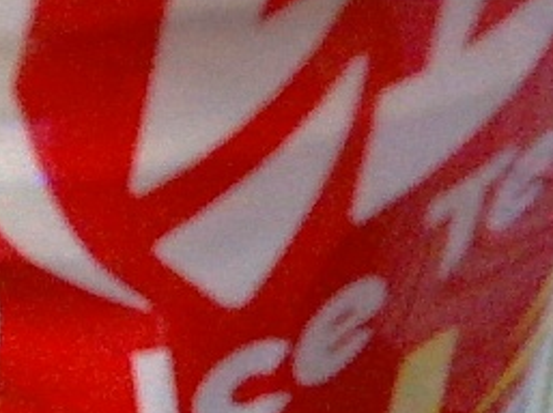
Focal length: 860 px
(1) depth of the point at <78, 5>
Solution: 1.8 inches
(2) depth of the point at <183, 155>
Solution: 1.9 inches
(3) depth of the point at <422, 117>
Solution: 2.1 inches
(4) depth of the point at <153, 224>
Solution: 2.0 inches
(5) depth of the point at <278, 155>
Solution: 2.0 inches
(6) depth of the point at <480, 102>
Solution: 2.2 inches
